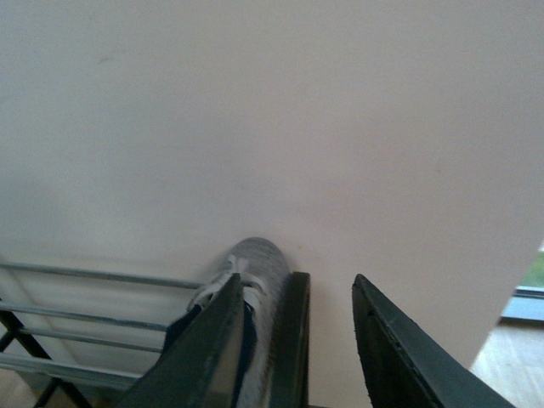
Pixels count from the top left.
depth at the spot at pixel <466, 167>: 0.30 meters
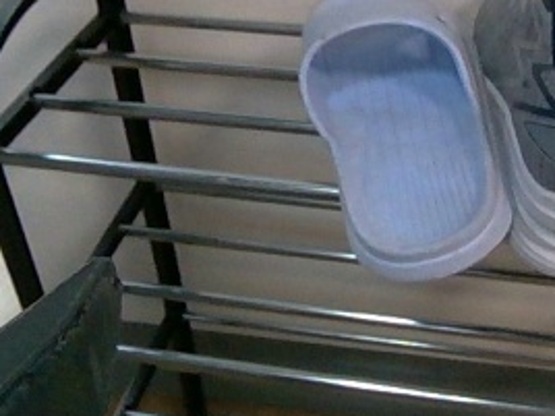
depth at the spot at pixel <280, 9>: 0.61 meters
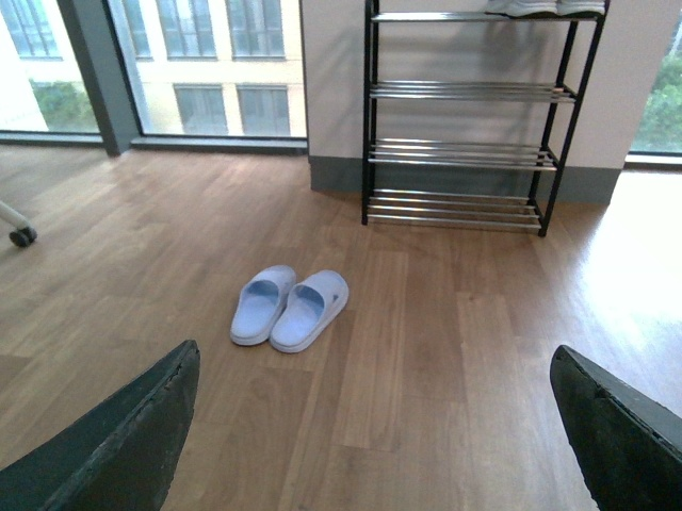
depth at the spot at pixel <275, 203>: 1.36 meters
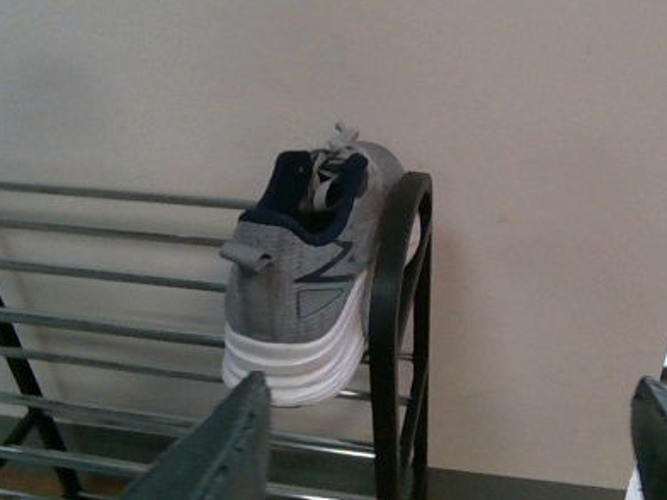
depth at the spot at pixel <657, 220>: 0.56 meters
